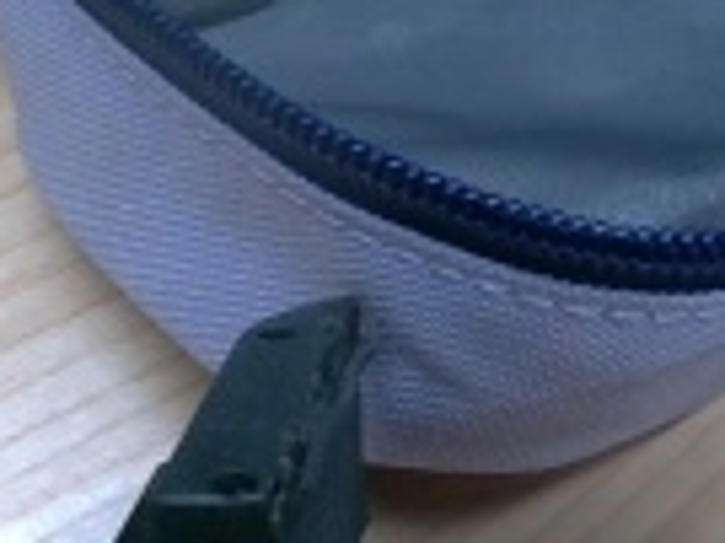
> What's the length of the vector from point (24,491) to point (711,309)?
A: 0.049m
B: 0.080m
B
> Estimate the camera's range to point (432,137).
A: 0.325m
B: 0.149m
B
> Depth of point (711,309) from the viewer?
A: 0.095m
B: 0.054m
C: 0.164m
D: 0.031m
A
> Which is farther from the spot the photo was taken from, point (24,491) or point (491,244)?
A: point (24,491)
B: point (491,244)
A
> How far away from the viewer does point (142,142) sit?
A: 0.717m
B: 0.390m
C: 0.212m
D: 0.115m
D
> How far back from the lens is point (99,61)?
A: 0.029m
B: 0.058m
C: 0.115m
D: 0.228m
C
